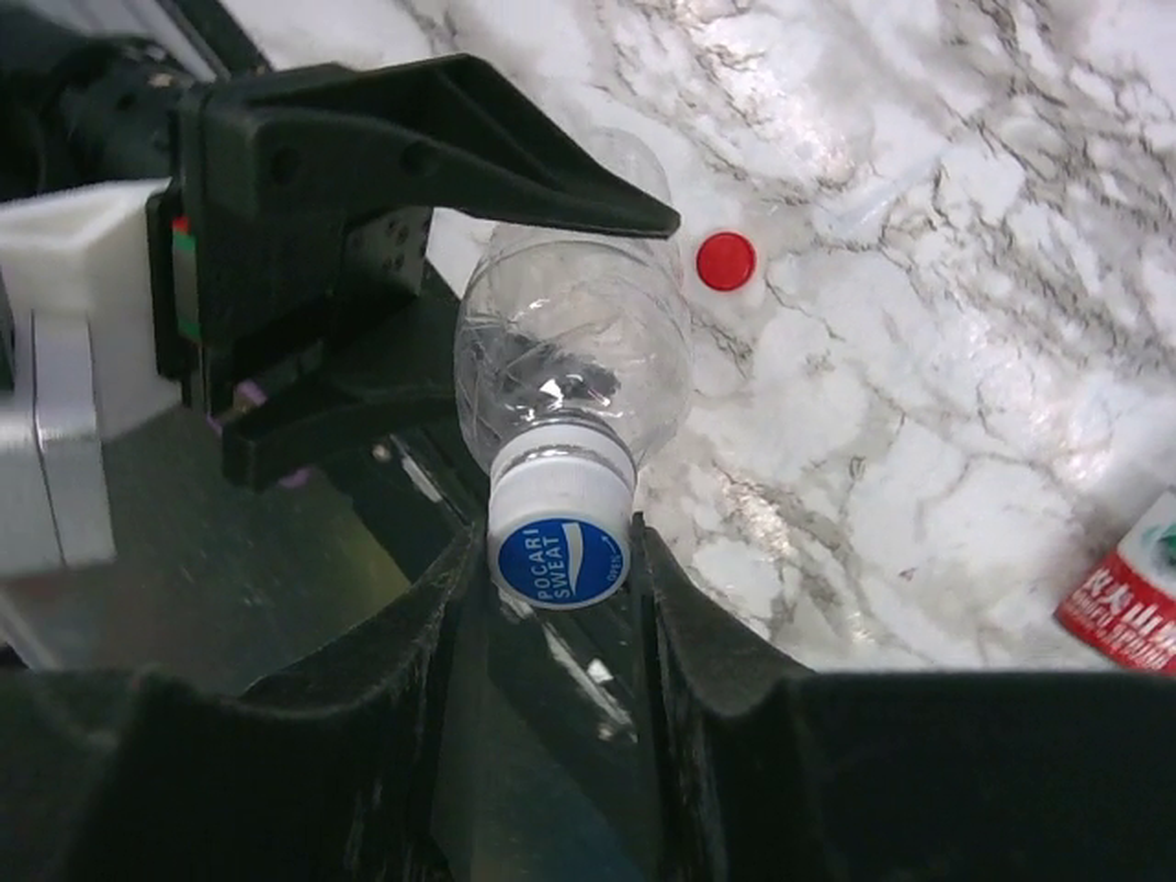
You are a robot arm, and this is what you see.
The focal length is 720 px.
which of the blue-and-white cap near (559, 542) and the plain red cap near (726, 261) does the camera see from farther away
The plain red cap.
How wide must the gripper open to fit around the plain red cap near (726, 261)? Use cm.
3.4 cm.
How far away from the viewer does the red label sit? Use cm.
33.7 cm.
